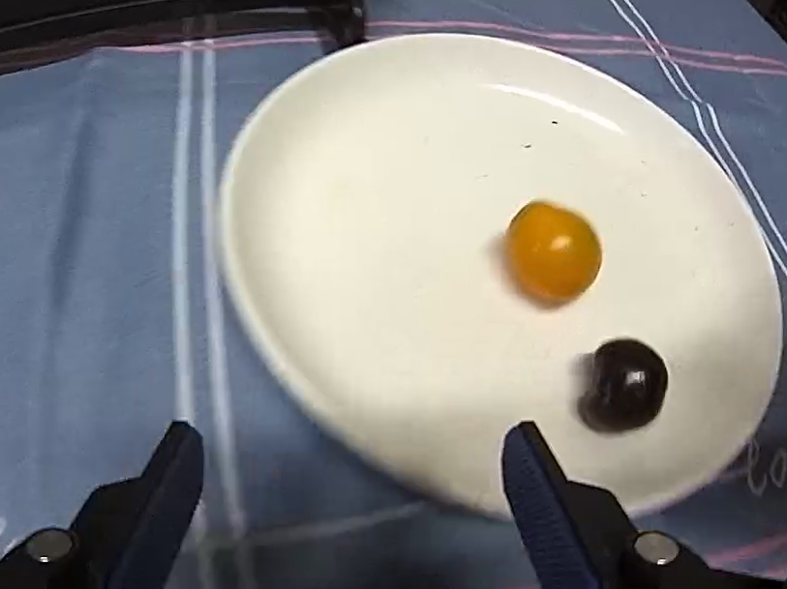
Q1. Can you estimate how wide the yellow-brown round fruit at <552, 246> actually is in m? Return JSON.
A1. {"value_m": 0.040}

